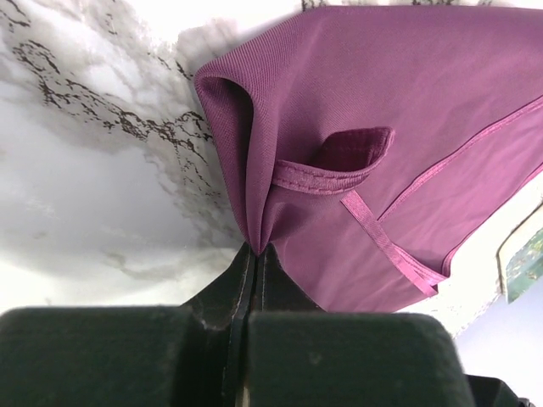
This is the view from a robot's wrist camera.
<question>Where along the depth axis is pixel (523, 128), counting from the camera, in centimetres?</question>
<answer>22.9 centimetres</answer>
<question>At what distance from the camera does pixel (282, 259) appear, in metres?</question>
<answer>0.173 metres</answer>
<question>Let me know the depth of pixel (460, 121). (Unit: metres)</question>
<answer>0.182 metres</answer>
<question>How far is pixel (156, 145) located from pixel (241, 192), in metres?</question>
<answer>0.033 metres</answer>
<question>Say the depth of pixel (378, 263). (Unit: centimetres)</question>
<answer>23.8 centimetres</answer>
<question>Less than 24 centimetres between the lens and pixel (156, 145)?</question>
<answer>yep</answer>
